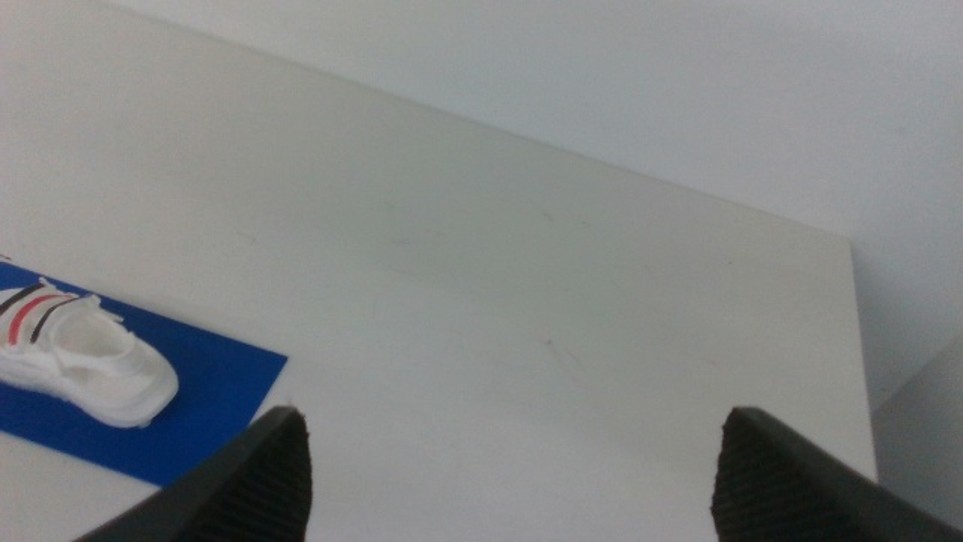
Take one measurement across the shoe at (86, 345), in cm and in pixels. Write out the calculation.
Real span ≈ 5.1 cm
Endpoints: (65, 399), (101, 309)
Apparent span = sqrt((101 - 65)^2 + (399 - 309)^2) = 97 px
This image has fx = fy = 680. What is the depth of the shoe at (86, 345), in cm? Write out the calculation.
Distance from the camera = focal length * real span / apparent span = 680 * 5.1 / 97 = 35.8 cm
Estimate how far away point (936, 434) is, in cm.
64.5
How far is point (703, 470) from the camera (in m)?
0.42
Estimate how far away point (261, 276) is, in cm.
48.2
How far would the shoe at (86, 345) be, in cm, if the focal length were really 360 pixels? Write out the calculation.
Distance from the camera = focal length * real span / apparent span = 360 * 5.1 / 97 = 18.9 cm
